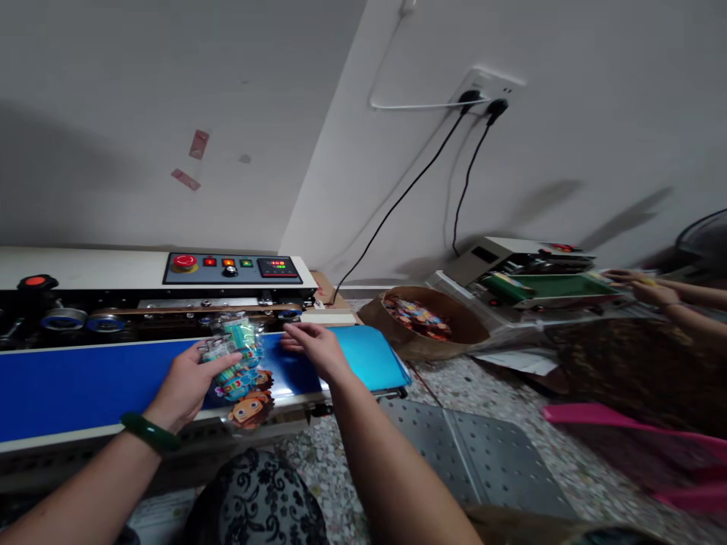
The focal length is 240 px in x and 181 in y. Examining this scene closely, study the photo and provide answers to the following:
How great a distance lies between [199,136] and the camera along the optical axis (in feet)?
0.96

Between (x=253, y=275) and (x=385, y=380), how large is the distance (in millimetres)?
339

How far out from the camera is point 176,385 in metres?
0.20

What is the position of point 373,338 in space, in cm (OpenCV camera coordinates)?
(1.6, 18.3, 54.1)

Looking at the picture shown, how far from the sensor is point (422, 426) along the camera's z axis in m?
0.76

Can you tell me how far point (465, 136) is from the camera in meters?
0.78

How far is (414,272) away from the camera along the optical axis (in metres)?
1.28

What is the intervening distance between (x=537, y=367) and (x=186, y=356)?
1331mm

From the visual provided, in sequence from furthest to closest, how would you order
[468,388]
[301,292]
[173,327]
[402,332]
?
1. [468,388]
2. [402,332]
3. [301,292]
4. [173,327]

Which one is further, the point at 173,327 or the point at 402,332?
the point at 402,332

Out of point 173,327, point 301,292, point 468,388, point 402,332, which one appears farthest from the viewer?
point 468,388

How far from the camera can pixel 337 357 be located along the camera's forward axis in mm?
357

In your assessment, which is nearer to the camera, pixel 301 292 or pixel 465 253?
pixel 301 292

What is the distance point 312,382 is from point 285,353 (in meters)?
0.09

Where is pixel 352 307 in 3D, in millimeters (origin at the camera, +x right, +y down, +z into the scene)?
(-59, 237, 1278)

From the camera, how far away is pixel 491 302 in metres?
1.17

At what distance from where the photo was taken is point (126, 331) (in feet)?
0.95

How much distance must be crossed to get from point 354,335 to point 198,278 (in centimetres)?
35.9

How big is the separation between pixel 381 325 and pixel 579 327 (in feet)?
2.62

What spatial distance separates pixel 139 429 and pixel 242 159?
0.49 meters

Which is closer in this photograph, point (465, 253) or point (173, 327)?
point (173, 327)

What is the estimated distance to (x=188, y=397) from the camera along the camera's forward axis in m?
0.20

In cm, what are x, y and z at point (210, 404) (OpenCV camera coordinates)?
(-18.6, 22.6, 25.9)
